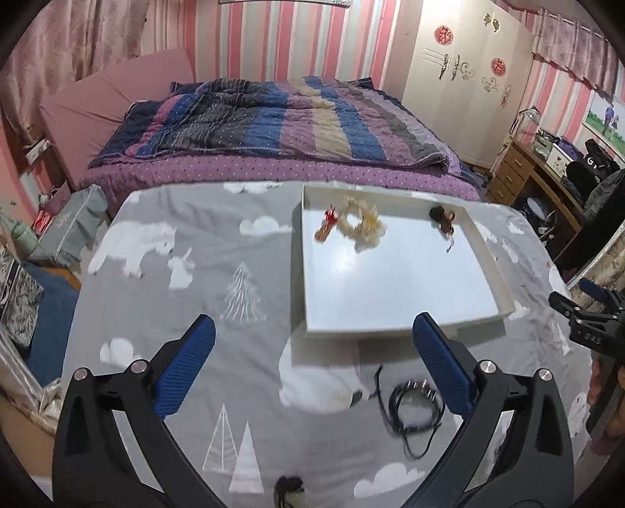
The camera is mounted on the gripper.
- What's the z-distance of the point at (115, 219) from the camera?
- 12.8 in from the camera.
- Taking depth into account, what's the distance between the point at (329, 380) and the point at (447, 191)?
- Close to 44.1 in.
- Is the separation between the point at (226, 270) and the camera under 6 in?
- No.
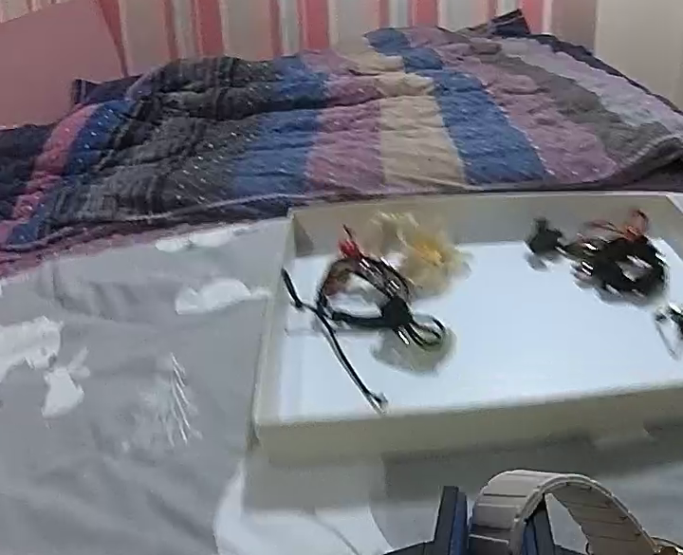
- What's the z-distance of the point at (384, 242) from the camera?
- 18.0 in from the camera.
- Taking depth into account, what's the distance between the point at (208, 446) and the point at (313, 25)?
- Close to 108.4 in.
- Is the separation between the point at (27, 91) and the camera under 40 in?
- No.
